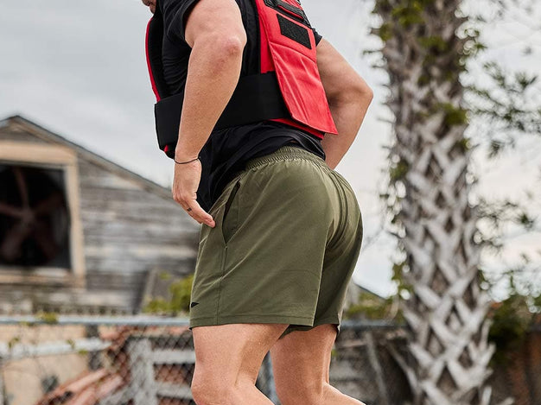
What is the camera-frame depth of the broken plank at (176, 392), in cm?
1174.2
